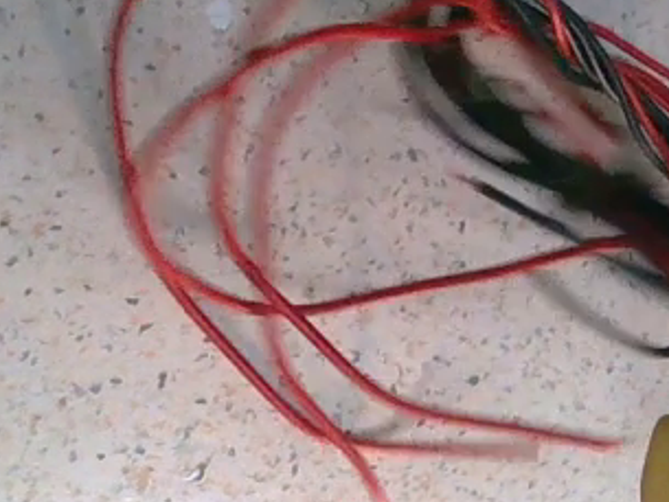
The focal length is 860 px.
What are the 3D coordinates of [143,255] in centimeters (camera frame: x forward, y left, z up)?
(21.0, 4.7, -0.1)

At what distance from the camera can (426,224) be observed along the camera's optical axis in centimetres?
25.9

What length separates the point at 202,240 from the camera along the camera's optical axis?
219 mm

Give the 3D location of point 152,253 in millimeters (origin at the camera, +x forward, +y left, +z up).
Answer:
(211, 45, 0)

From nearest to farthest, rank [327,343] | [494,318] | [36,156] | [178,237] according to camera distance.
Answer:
1. [36,156]
2. [178,237]
3. [327,343]
4. [494,318]

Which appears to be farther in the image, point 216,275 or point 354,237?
point 354,237

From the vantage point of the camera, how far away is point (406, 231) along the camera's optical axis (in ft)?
0.836

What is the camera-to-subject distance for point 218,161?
219mm

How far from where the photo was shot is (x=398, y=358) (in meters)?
0.257

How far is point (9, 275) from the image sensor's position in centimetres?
19.3

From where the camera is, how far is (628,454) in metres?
0.318

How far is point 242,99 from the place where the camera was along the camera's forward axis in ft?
0.724

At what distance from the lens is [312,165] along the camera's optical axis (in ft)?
0.770

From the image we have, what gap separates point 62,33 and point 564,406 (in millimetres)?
203

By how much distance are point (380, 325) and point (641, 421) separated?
0.405 ft

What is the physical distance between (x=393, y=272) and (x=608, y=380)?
0.335 feet

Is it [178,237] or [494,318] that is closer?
[178,237]

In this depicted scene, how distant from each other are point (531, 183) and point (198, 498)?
0.141m

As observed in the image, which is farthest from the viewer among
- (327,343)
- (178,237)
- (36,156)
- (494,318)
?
(494,318)

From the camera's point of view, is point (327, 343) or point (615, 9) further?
point (615, 9)

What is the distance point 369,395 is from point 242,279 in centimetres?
5.5

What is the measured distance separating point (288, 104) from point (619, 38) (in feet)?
0.443

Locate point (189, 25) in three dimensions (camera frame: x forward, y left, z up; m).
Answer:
(0.210, 0.037, 0.057)
